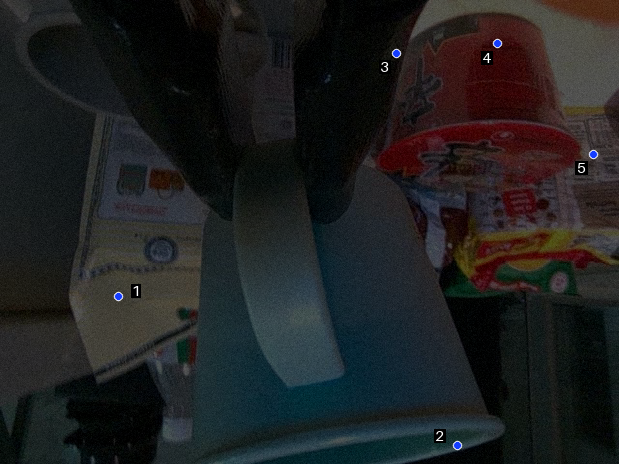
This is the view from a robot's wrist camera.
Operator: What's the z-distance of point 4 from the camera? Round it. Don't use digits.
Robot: twenty-four centimetres
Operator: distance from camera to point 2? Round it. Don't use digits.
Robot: twelve centimetres
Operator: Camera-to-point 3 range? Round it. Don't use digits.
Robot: six centimetres
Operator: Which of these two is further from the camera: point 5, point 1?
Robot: point 5
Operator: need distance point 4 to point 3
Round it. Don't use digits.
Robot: twenty-three centimetres
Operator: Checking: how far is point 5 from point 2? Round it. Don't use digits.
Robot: thirty-three centimetres
